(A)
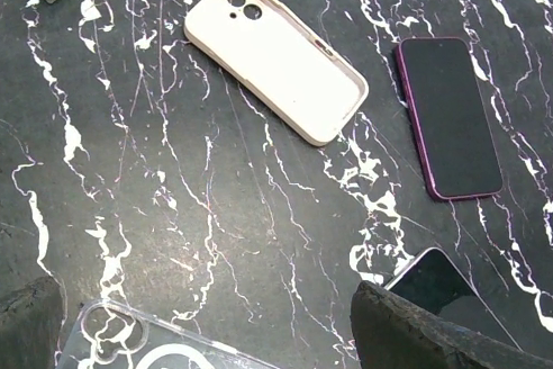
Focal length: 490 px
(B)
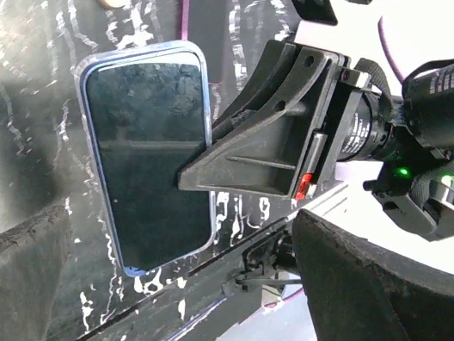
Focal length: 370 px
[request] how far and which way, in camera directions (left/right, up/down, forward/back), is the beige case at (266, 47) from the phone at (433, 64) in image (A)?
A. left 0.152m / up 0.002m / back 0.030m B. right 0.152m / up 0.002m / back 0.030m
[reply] A.
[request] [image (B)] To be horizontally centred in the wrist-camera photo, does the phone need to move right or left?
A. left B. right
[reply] B.
